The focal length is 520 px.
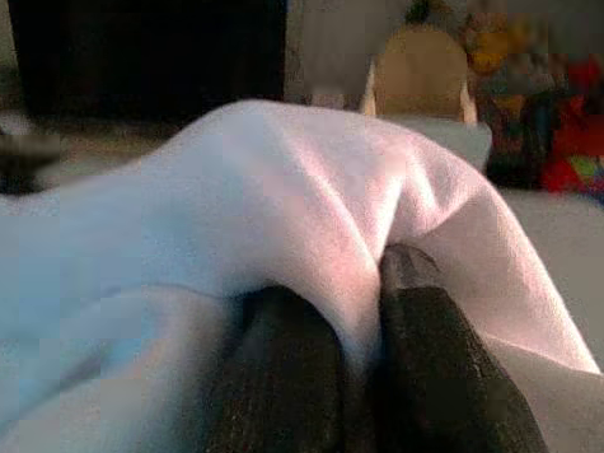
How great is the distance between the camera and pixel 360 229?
0.081m

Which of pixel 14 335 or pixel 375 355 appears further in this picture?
pixel 14 335

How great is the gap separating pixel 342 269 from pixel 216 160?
29mm

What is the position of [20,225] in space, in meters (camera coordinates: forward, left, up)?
(0.103, 0.056, 0.000)

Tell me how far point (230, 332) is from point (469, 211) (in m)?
0.052

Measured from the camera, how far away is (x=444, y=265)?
101mm

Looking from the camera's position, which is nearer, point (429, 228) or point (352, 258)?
point (352, 258)

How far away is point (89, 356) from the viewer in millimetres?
85

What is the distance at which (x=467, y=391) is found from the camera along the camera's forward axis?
0.197 ft

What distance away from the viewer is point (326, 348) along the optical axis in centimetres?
6.5

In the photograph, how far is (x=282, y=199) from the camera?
7.6 centimetres

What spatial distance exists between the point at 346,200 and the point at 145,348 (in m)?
0.038

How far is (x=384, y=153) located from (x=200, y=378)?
47 millimetres

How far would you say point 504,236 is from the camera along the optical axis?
10.3 centimetres

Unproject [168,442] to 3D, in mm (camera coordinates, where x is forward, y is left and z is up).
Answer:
(68, 18, -29)

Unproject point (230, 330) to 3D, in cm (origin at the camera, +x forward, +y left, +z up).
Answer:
(7.8, 1.1, -1.6)

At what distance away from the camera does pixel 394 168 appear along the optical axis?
8.7 centimetres

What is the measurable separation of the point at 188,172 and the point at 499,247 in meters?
0.062

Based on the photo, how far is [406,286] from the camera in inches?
2.88

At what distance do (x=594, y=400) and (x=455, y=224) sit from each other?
3.8 cm

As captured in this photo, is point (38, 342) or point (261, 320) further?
point (38, 342)
